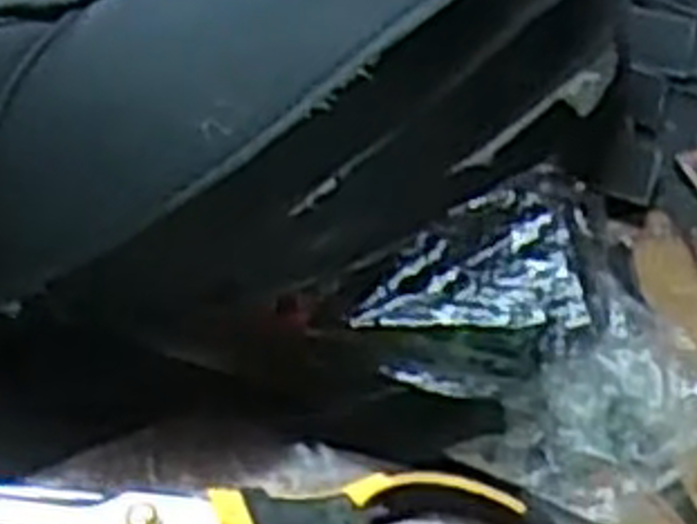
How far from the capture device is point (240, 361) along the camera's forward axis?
0.438 meters

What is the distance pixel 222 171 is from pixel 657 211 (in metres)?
0.184

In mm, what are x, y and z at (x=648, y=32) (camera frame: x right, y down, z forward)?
(111, -85, 536)

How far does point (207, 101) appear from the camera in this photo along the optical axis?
366 mm

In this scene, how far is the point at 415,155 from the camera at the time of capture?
0.415 meters

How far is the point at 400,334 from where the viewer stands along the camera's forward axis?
1.323ft

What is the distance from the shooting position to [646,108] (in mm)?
519

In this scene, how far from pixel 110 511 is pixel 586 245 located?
15.9 cm

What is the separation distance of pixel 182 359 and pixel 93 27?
0.120 m

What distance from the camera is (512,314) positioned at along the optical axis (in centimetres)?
39.9

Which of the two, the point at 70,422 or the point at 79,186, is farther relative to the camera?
the point at 70,422

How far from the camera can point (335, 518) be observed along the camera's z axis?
394mm

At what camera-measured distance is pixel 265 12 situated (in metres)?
0.371

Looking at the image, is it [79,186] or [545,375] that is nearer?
[79,186]

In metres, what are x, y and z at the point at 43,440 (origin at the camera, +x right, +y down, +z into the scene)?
(-0.093, 0.055, 0.439)

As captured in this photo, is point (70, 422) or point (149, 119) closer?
point (149, 119)

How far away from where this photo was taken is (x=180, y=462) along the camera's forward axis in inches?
16.51

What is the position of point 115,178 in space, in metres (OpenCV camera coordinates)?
(-0.060, -0.022, 0.366)

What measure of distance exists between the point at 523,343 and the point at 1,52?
0.528 feet

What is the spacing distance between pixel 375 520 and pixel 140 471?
71 mm

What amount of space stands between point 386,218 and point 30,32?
11.6 centimetres
